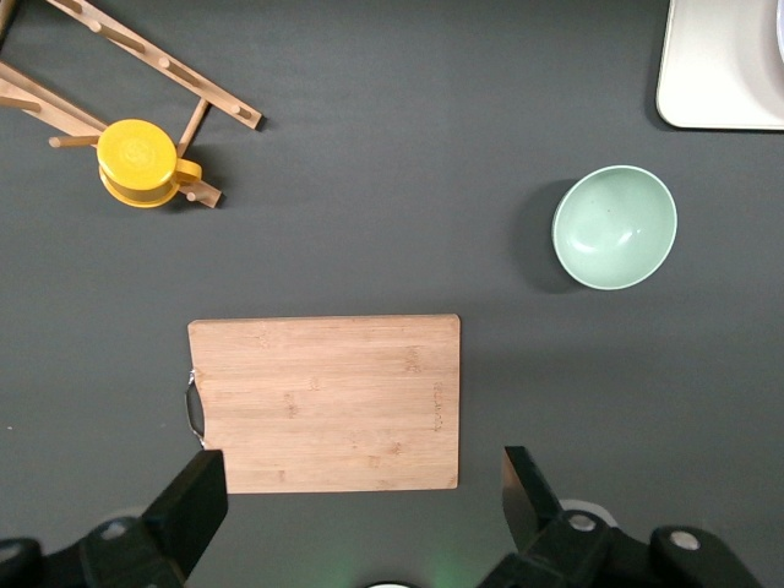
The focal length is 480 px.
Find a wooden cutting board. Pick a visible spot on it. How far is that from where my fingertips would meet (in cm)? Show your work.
Where the fingertips would meet: pixel (365, 478), depth: about 16.4 cm
Wooden cutting board: pixel (327, 403), depth: about 60.1 cm
Forward = object depth - fingertip depth = 60.1 - 16.4 = 43.7 cm
Right of the fingertips: about -7.6 cm
Down from the fingertips: about 7.0 cm
Distance = sqrt(forward^2 + right^2 + down^2) = sqrt(43.7^2 + (-7.6)^2 + 7.0^2) = 44.9 cm
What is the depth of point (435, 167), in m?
0.546
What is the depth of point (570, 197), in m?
0.530
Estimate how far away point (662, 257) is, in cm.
51.7
